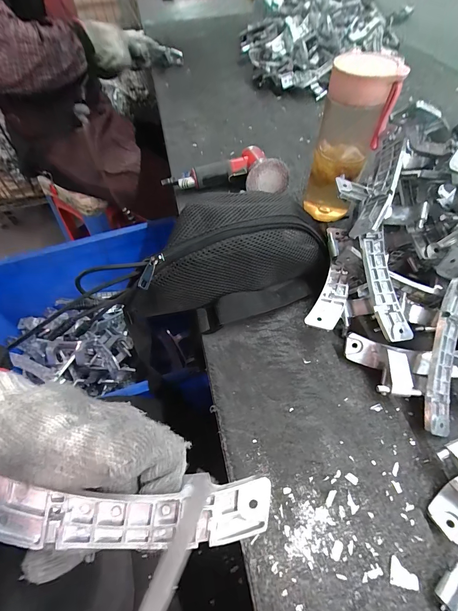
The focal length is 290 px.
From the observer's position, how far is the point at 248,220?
1.037 feet

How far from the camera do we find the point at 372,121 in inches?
13.54

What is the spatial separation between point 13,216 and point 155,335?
1351 mm

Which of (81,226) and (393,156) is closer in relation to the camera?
(393,156)

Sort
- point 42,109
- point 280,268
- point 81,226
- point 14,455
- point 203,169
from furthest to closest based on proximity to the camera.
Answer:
point 81,226 → point 42,109 → point 203,169 → point 280,268 → point 14,455

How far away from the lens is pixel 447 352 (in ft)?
0.928

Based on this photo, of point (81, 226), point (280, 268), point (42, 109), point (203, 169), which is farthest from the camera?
point (81, 226)

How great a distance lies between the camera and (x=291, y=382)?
1.020ft

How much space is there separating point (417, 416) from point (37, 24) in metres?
0.868

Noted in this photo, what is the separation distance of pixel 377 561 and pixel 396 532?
28mm

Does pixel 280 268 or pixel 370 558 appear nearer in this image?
pixel 370 558

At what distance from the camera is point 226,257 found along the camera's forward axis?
0.314m

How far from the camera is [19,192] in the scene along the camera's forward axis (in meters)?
1.464

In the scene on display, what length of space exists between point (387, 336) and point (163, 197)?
2.452 feet

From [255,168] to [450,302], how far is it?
0.311 metres

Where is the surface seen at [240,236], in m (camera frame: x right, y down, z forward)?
(0.012, -0.072, 0.305)

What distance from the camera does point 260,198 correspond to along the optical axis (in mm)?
354

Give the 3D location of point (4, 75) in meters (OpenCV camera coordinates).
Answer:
(-0.406, -0.417, 0.527)

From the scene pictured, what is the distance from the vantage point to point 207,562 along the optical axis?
38.4cm

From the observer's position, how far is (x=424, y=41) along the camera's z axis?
46.51 inches

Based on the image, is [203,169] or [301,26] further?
[301,26]

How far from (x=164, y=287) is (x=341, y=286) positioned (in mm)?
199

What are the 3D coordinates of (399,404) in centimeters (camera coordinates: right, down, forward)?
(17.5, 10.2, 29.9)
